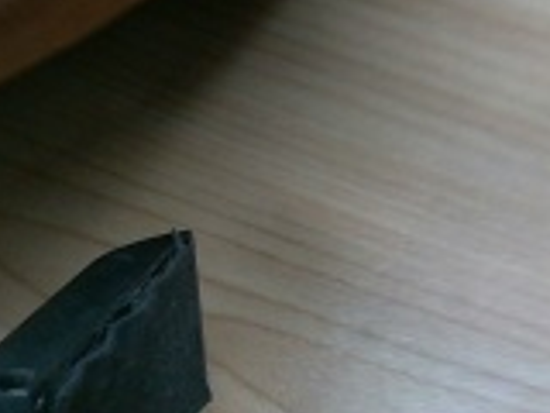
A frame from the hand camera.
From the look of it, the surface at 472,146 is 13.9 centimetres from the camera.
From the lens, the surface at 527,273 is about 12.6 centimetres away.
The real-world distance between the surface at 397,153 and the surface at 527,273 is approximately 3.4 centimetres.
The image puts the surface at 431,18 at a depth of 15.4 centimetres.
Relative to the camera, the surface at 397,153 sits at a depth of 14.2 centimetres.
